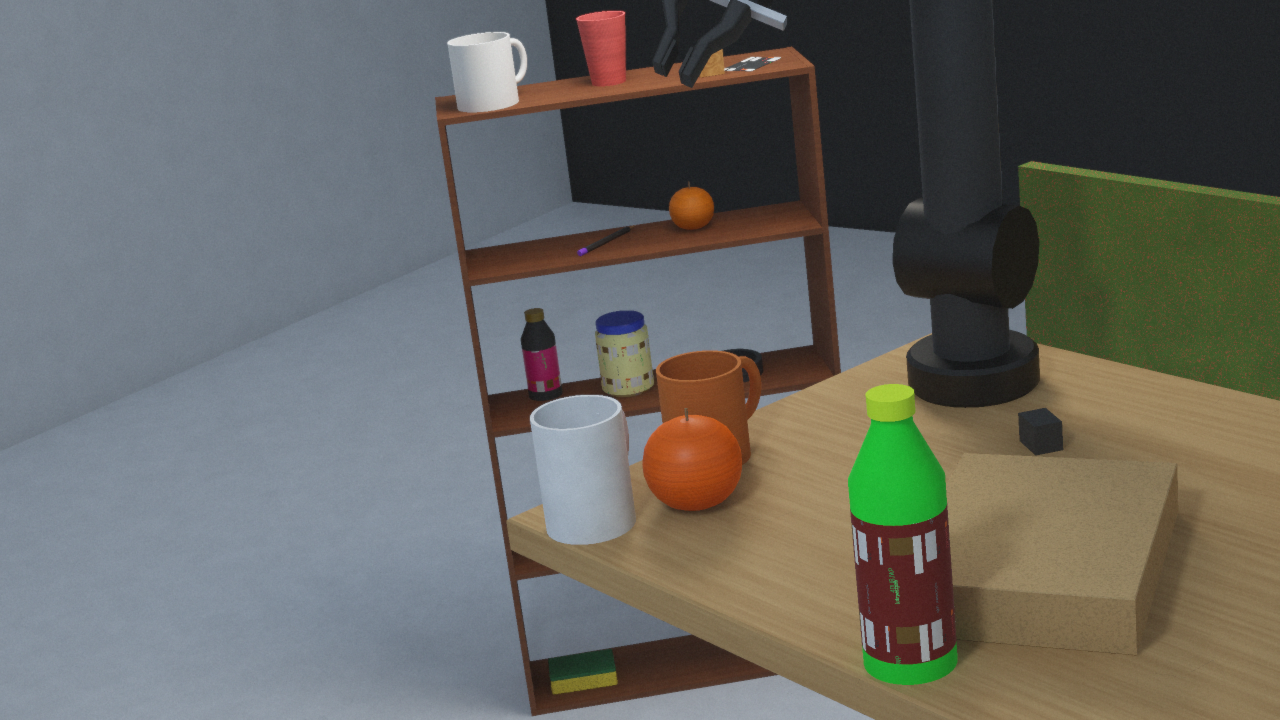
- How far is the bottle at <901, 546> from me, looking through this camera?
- 1.15 metres
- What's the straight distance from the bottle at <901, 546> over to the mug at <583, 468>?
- 0.34 metres
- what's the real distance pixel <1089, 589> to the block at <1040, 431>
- 0.31 metres
